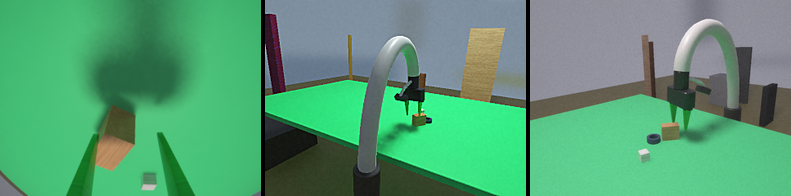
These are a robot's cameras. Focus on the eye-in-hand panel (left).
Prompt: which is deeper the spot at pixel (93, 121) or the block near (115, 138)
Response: The spot at pixel (93, 121)

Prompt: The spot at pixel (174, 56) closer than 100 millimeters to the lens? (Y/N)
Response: N

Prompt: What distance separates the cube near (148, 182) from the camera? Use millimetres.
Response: 259 millimeters

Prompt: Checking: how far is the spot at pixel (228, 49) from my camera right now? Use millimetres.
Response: 148 millimeters

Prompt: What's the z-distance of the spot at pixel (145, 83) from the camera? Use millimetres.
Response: 179 millimeters

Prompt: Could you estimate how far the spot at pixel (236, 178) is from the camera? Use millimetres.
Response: 320 millimeters

